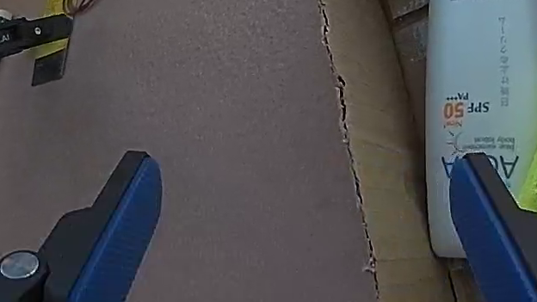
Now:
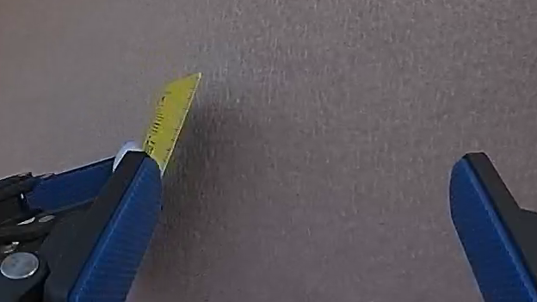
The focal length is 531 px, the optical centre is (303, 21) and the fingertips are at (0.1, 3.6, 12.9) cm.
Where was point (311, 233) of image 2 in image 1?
[168, 292]
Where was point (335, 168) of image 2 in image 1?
[174, 242]
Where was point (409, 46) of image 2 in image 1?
[209, 143]
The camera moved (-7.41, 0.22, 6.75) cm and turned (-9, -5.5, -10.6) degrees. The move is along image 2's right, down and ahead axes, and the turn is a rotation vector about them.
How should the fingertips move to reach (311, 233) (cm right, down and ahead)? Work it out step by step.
Same point in image 1: (168, 292)
Lens distortion: too large to triangulate
Depth by eye ≈ 21.1 cm
Right of the camera ≈ 0.3 cm
Down from the camera ≈ 8.9 cm
From the fingertips = (right, down, depth) - fingertips = (0.3, 8.9, 21.1) - (0.1, 3.6, 12.9) = (0.2, 5.3, 8.2) cm
Between the fingers? no
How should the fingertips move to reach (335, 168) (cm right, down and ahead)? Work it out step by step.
Same point in image 1: (174, 242)
Lens distortion: too large to triangulate
Depth by eye ≈ 21.7 cm
Right of the camera ≈ 1.3 cm
Down from the camera ≈ 6.2 cm
From the fingertips = (right, down, depth) - fingertips = (1.3, 6.2, 21.7) - (0.1, 3.6, 12.9) = (1.2, 2.6, 8.8) cm
Between the fingers? no
